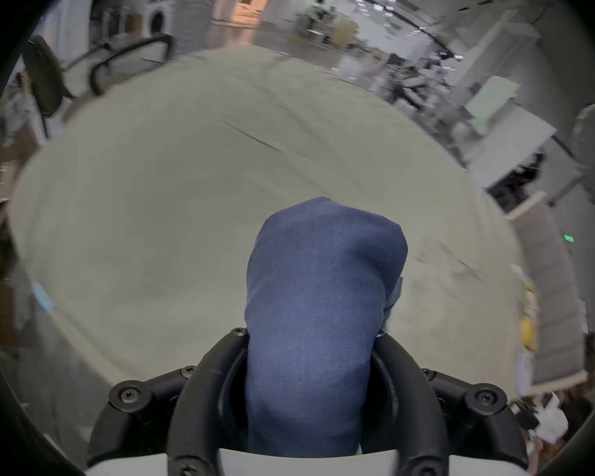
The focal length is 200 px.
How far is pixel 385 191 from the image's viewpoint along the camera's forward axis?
12.89 inches

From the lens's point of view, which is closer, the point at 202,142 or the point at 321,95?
the point at 202,142

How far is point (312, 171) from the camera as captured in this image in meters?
0.29

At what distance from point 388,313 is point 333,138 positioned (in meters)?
0.33

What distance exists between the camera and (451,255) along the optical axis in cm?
31.7

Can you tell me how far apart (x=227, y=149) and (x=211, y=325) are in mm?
241

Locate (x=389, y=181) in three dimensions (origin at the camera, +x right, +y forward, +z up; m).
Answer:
(0.181, 0.349, 0.113)

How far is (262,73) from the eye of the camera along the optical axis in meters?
0.43

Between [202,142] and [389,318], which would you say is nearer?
[389,318]

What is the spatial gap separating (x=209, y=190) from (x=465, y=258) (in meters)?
0.52

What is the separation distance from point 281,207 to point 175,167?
0.16 meters

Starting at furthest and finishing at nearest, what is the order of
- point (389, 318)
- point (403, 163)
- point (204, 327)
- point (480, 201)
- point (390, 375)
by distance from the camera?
point (480, 201) → point (403, 163) → point (389, 318) → point (204, 327) → point (390, 375)

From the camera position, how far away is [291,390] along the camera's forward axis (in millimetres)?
62

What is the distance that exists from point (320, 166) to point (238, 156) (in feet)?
0.42

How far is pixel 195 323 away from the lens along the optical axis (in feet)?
0.55

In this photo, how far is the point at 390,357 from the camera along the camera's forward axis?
67 mm

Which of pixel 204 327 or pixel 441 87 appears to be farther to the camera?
pixel 441 87

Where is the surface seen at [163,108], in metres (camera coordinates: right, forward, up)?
(-0.271, 0.273, 0.254)

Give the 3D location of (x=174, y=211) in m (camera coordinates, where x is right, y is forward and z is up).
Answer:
(-0.150, 0.208, 0.032)

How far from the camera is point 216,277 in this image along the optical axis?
0.634 ft

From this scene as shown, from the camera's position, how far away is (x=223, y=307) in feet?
0.60

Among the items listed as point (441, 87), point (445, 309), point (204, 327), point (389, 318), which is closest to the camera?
point (204, 327)

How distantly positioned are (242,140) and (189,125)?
104mm
